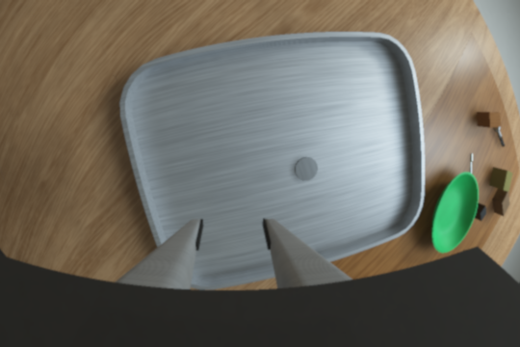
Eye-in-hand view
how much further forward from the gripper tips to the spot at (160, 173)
4 inches
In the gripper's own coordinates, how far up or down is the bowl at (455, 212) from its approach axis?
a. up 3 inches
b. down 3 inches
b
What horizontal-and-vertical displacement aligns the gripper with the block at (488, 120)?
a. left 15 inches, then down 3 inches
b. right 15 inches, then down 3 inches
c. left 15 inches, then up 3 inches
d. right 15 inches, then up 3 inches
d
